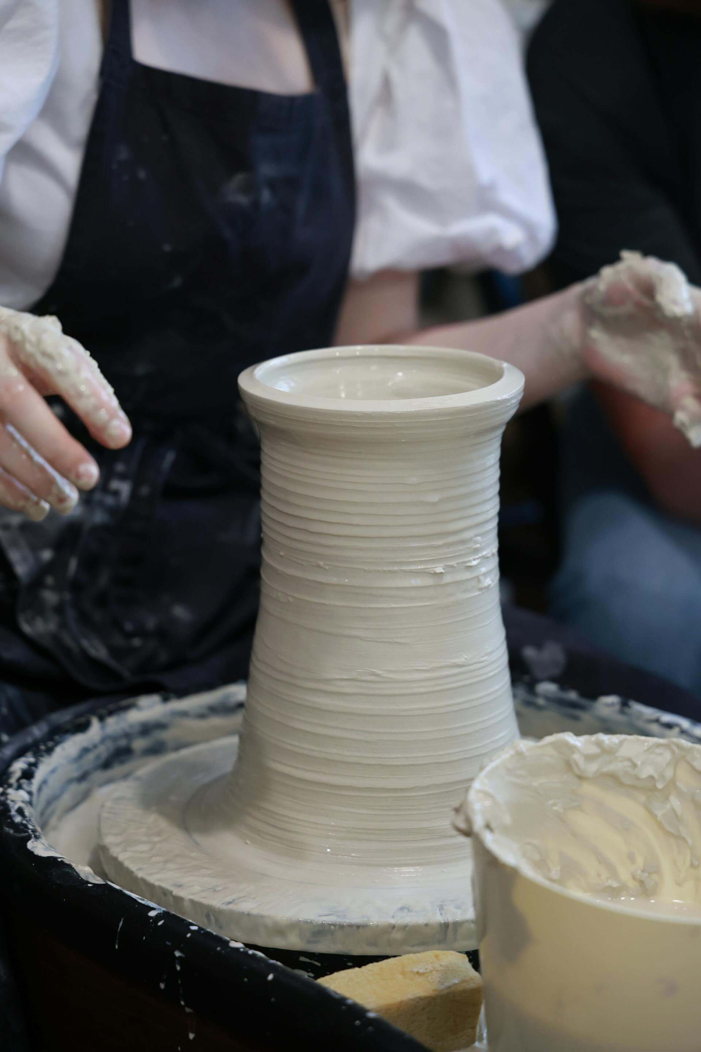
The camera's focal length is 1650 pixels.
Q1. In this picture, how far from the camera is the clay cylinder on wheel at (x=375, y=607)? Report lengths in centimetres.
A1. 85 cm.

Q2. Estimate the distance between the camera and the rim of clay pot at (x=466, y=361). Report lengths in centimetres.
A2. 93 cm.

Q3. Report the depth value at the spot at pixel (x=96, y=397). Report lengths in centimetres.
A3. 79 cm.

